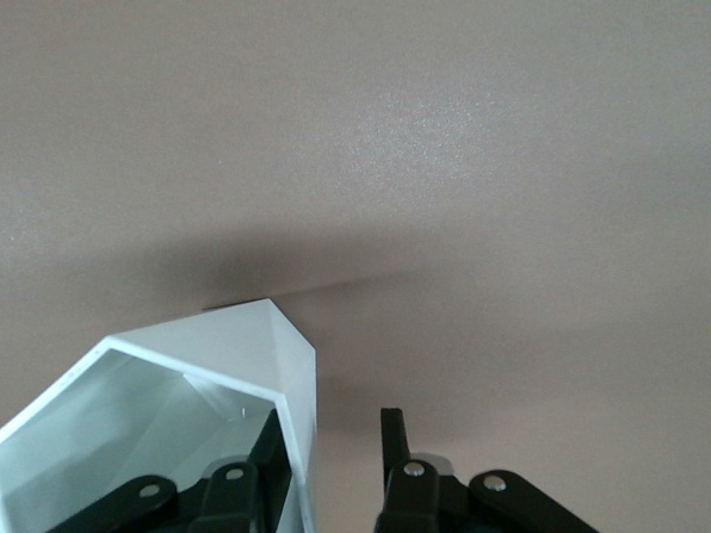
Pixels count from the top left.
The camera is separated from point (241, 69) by 7.4 inches.
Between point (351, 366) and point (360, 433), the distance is 1.3 inches.
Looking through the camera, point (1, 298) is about 7.9 inches away.
